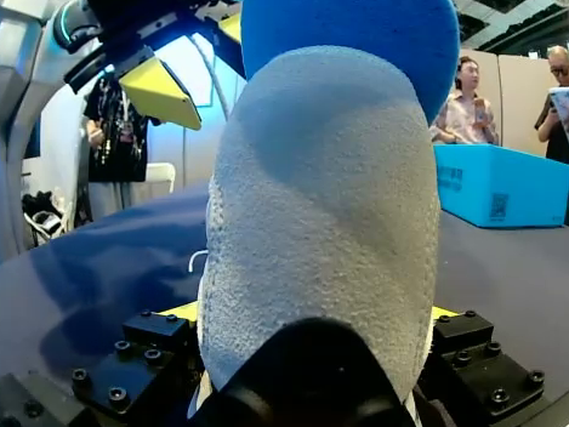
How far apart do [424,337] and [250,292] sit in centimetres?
4.6

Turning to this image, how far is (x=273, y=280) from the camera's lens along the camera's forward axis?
0.175ft

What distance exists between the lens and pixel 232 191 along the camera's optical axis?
62 mm

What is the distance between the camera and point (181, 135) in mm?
1705

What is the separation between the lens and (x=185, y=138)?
67.47 inches

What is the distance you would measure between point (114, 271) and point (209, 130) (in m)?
1.70

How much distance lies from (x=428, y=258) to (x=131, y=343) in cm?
9.2

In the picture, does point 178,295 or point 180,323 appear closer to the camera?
point 180,323

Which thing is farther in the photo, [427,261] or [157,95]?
[157,95]

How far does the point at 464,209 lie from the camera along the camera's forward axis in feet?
1.26

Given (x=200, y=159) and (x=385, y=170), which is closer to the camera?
(x=385, y=170)

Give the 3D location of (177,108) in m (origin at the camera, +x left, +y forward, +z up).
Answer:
(0.041, 0.084, 0.039)

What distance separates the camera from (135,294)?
16.5 cm

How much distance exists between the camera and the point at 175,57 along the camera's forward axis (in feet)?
5.02

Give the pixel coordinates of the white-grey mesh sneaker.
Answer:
(317, 214)

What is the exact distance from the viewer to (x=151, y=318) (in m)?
0.07

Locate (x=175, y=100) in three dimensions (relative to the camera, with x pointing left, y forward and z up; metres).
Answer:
(0.041, 0.081, 0.041)

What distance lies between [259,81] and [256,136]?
18 mm
